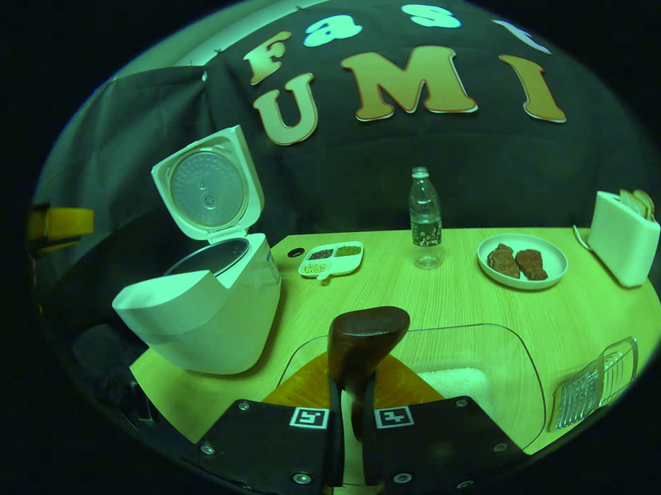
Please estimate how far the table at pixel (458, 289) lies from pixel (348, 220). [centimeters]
52.6 cm

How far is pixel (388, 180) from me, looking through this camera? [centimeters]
64.3 cm

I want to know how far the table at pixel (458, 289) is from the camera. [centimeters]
34.8 cm

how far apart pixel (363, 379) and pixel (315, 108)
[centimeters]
78.2 cm

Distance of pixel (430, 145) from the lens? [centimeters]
51.1 cm

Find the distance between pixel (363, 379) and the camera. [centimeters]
8.9 cm

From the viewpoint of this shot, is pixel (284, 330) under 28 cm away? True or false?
false

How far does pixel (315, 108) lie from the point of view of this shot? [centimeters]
59.1 cm

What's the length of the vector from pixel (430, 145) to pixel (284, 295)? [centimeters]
59.4 cm

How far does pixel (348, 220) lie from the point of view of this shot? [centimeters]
80.3 cm

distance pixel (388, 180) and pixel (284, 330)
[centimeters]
55.8 cm

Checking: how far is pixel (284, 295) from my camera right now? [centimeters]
49.3 cm

